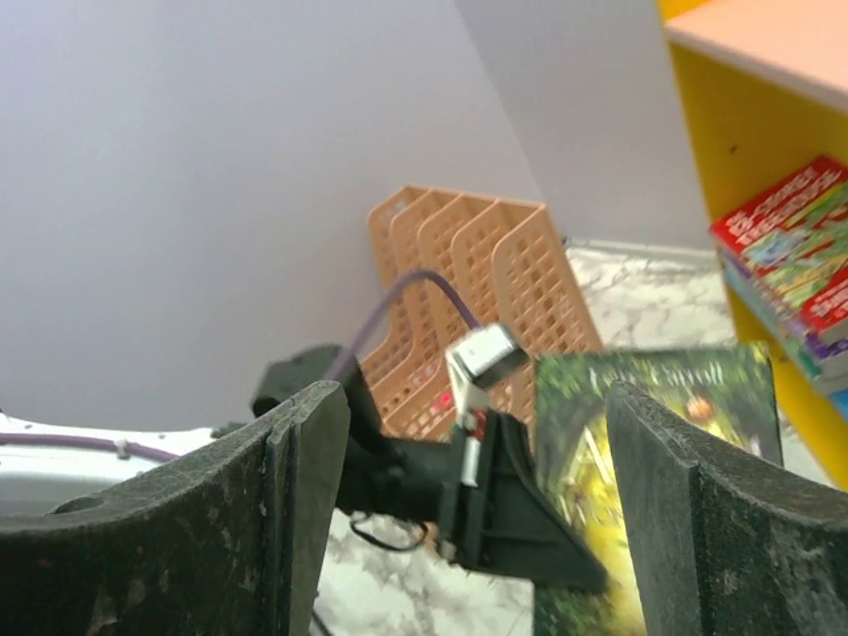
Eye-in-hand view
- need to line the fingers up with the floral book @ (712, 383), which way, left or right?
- Right, judging by the image.
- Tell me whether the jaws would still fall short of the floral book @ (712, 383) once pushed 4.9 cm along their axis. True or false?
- true
